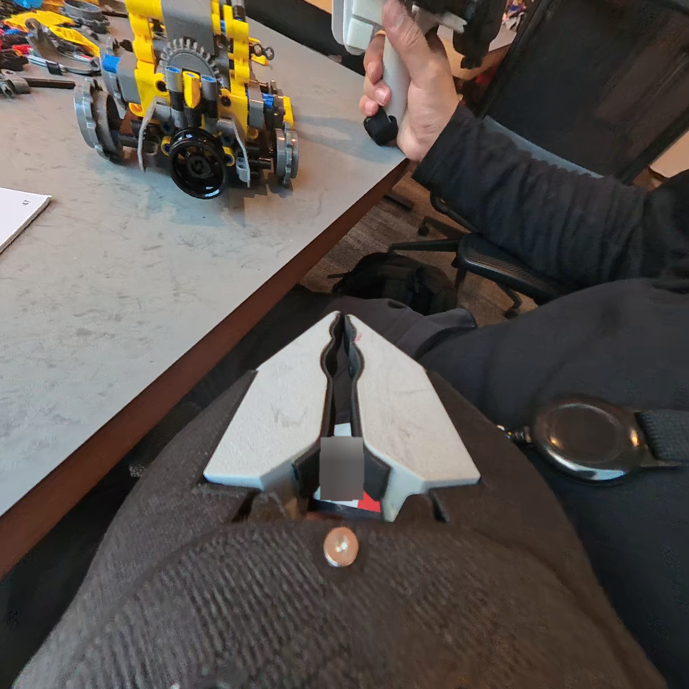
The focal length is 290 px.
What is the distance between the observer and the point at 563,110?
2.459ft

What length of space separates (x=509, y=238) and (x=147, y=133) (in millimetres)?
343

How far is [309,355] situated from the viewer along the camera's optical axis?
102 millimetres

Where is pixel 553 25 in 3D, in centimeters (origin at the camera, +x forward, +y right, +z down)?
(65.4, 47.3, -72.2)

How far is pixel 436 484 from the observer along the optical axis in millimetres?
64

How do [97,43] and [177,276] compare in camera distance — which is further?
[97,43]

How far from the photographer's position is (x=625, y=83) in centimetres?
66.8

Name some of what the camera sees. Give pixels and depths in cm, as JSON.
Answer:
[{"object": "office chair", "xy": [596, 93], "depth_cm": 70.0}, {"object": "grey table", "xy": [112, 298], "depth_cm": 13.7}]

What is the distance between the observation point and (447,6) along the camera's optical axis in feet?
0.771

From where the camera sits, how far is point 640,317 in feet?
0.591

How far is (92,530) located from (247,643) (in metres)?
0.127

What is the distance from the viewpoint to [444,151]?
0.294m

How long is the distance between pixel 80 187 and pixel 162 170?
51 millimetres

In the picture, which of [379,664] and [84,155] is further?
[84,155]

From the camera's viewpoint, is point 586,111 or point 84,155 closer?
point 84,155

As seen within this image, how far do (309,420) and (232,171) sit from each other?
0.209 meters

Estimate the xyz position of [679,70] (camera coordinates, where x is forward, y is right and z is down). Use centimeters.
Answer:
(61.7, 71.4, -58.6)

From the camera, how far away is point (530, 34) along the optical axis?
680mm
